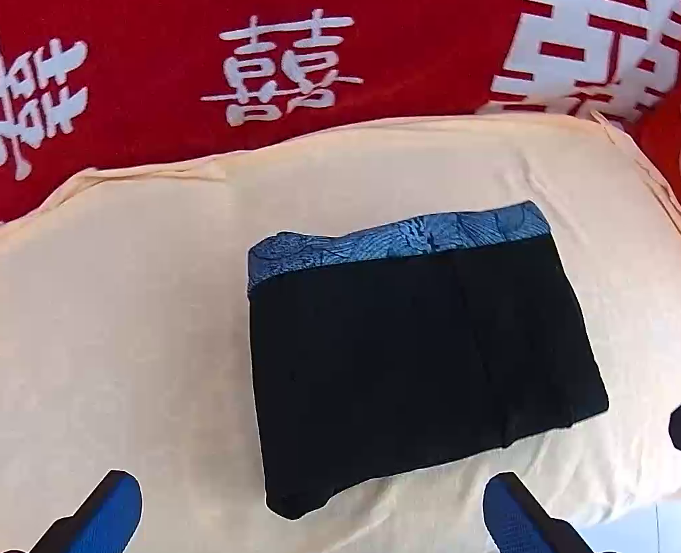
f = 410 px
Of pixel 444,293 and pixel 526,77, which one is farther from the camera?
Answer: Pixel 526,77.
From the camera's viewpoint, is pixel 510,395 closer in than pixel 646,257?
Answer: Yes.
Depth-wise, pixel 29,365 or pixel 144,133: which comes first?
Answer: Pixel 29,365.
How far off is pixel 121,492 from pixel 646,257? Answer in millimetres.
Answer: 535 millimetres.
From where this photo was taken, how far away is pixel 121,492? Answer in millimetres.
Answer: 88 millimetres.
